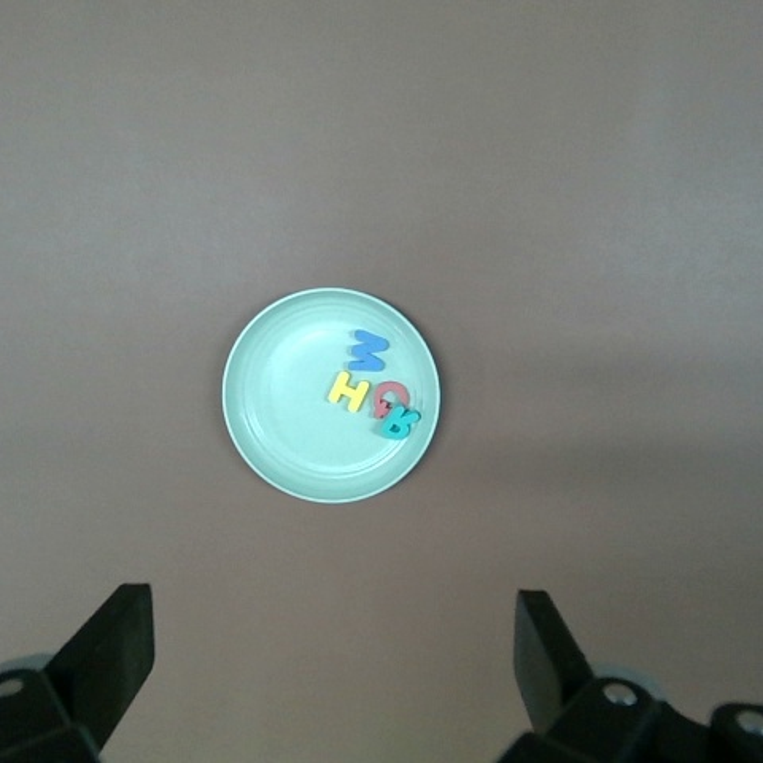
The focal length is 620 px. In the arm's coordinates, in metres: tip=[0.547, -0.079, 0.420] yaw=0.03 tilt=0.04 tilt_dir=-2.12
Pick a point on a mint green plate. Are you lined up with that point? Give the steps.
Mint green plate: at (321, 452)
Where the gripper would land: (373, 399)
Offset right in the picture: about -0.051 m
Offset up in the picture: about -0.051 m
Picture right, in the arm's axes = (cos(yaw), sin(yaw)) = (cos(0.03), sin(0.03)) = (1.000, 0.030)
Picture up, in the arm's axes = (-sin(yaw), cos(yaw)) = (-0.030, 1.000)
Move = offset right * picture right + offset up * picture up = -0.051 * (1.000, 0.030) + (-0.051) * (-0.030, 1.000) = (-0.049, -0.053) m
Target = tip + move = (0.547, -0.079) + (-0.049, -0.053) = (0.498, -0.132) m
Length of the move = sqrt((-0.049)^2 + (-0.053)^2) = 0.072 m
Lined up (within 0.02 m)? 0.072 >= 0.02, so no
